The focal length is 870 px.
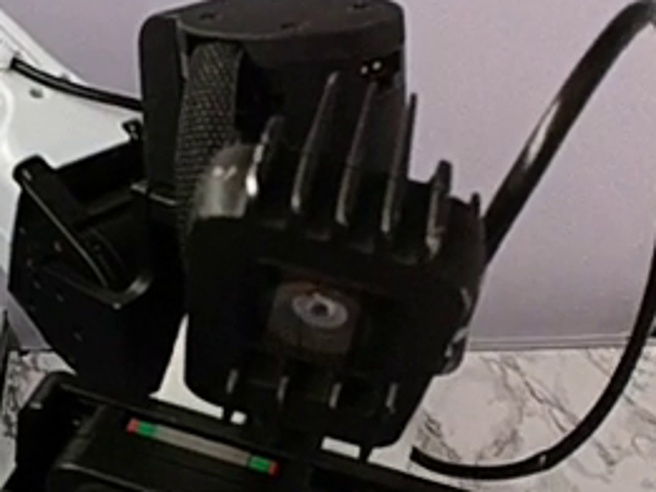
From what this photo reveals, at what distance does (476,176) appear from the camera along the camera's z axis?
0.850 metres

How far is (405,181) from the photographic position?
0.105m

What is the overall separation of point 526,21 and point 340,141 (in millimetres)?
720

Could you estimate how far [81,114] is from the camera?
317mm

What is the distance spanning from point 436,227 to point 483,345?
88.0 cm

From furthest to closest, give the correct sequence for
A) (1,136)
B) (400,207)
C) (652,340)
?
(652,340)
(1,136)
(400,207)

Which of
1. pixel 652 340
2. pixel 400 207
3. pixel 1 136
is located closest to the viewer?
pixel 400 207

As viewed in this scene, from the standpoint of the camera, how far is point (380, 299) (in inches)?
4.17

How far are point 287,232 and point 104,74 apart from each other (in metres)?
0.655

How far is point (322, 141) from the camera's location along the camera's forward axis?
0.347 feet

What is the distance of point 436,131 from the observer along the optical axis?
32.14 inches

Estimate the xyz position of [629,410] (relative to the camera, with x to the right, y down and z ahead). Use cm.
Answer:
(30.3, 15.5, 81.8)

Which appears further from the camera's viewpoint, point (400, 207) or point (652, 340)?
point (652, 340)

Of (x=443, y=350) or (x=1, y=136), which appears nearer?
(x=443, y=350)

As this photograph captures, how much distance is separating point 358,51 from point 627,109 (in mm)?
727

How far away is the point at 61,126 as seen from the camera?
0.308 metres

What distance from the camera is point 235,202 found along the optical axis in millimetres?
101

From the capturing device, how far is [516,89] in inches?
31.90

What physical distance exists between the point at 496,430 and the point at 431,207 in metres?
0.704

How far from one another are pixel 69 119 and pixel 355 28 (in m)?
0.154

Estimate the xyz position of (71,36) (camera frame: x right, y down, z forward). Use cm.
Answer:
(-20.9, -17.8, 68.9)

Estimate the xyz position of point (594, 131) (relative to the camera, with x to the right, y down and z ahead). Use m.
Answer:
(0.274, -0.116, 0.858)
